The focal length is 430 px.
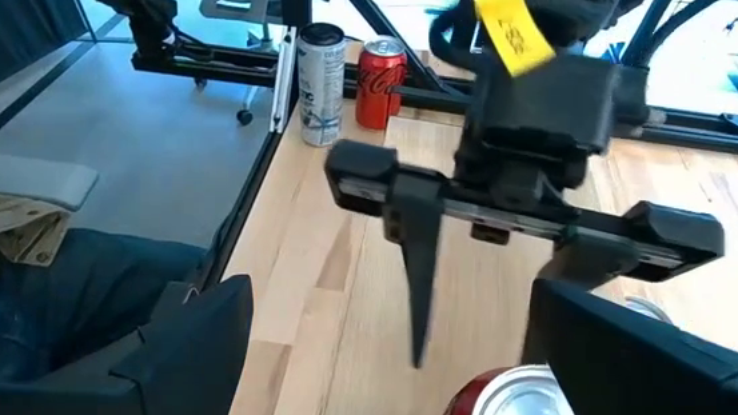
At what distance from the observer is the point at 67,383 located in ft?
0.183

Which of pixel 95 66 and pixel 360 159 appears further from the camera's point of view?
pixel 95 66

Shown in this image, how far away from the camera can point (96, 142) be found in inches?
72.37

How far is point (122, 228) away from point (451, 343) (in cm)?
158.3

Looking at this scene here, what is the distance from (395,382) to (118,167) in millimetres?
1836

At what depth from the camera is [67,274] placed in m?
0.651

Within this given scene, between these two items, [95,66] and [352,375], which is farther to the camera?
[95,66]

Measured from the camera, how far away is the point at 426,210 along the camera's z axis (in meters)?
0.200

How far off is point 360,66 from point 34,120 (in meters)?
1.985

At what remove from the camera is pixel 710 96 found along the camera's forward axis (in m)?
0.775

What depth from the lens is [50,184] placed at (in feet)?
2.218

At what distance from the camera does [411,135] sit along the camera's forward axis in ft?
1.372

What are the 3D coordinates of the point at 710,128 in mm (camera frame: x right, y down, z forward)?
(560, -129, 713)

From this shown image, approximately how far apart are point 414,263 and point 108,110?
7.278ft

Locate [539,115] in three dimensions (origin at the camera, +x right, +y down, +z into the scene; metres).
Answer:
(0.065, -0.035, 0.166)

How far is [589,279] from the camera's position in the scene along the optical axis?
196 millimetres

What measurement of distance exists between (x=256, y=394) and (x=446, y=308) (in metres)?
0.207

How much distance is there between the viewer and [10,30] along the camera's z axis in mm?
1944

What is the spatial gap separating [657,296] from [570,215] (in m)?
0.381

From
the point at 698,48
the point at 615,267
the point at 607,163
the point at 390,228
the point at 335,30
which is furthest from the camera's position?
the point at 698,48

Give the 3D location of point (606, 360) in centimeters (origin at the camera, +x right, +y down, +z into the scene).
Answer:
(4.4, 2.8, 7.9)

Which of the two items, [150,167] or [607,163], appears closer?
[607,163]

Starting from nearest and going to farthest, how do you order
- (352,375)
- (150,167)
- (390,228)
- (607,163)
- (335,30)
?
(390,228) → (352,375) → (335,30) → (607,163) → (150,167)
